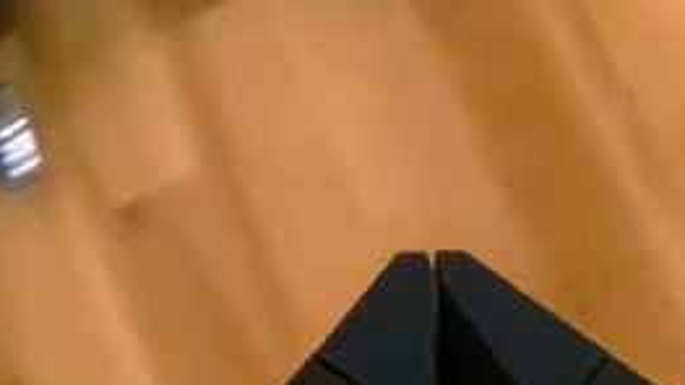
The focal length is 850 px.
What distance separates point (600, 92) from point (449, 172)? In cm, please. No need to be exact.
6 cm
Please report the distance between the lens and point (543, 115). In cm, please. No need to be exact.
27 cm
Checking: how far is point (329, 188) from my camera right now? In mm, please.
280 mm
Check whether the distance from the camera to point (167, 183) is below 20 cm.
no
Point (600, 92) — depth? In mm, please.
270 mm
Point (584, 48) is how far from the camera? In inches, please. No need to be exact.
11 in
